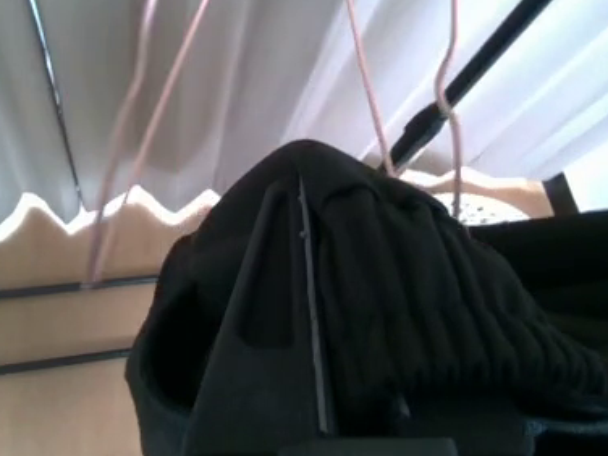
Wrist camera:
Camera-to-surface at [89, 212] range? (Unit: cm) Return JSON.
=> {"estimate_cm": 118.3}
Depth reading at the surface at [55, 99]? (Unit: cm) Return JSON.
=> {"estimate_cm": 81.7}
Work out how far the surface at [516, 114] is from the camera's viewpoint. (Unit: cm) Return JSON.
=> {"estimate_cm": 103.1}
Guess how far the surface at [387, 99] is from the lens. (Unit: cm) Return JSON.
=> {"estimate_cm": 94.7}
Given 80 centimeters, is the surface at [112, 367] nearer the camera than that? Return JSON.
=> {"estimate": false}
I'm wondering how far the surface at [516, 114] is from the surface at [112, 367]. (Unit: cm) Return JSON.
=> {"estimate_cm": 99.4}
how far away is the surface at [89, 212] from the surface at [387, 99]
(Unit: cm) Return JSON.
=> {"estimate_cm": 71.0}
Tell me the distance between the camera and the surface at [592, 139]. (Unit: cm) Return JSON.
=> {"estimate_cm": 115.0}
